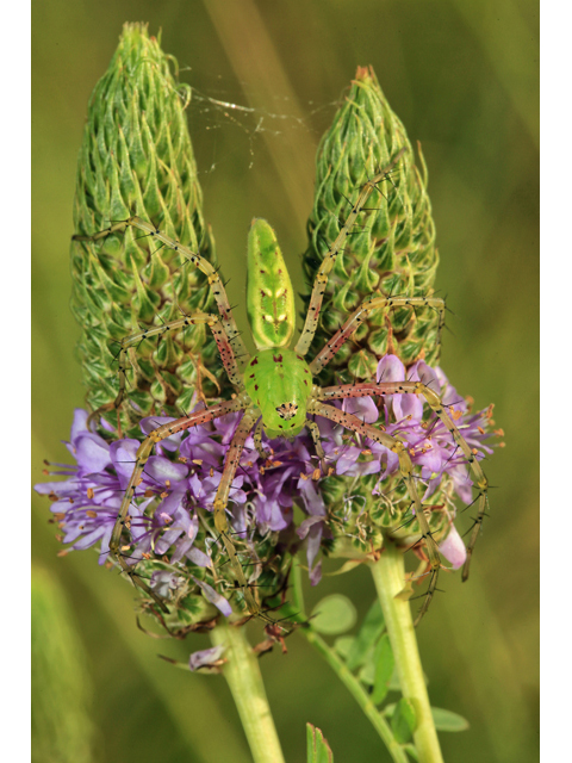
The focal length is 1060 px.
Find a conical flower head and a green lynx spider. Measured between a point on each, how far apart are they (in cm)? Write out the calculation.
Conical flower head: pixel (129, 260), depth ≈ 8.9 cm
Green lynx spider: pixel (283, 382), depth ≈ 9.0 cm
Offset in the image plane ≈ 1.6 cm
Depth offset = 9.0 - 8.9 = 0.1 cm
Straight-line distance = sqrt(offset in the image plane^2 + depth offset^2) = sqrt(1.6^2 + 0.1^2) = 1.6 cm
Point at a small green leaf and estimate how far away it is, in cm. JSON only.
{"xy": [383, 669], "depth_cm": 9.9}
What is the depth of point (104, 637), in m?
0.105
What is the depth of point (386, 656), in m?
0.099
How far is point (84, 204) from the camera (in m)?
0.091
